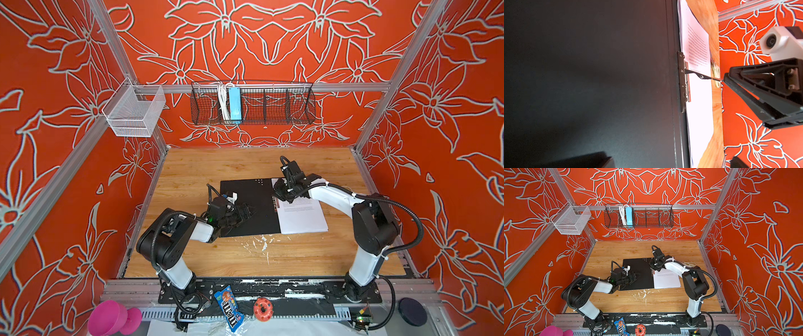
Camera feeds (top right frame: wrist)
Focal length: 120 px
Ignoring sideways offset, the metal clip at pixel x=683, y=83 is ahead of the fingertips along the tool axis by 5.6 inches.
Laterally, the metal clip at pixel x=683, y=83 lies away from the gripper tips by 1.1 inches right.
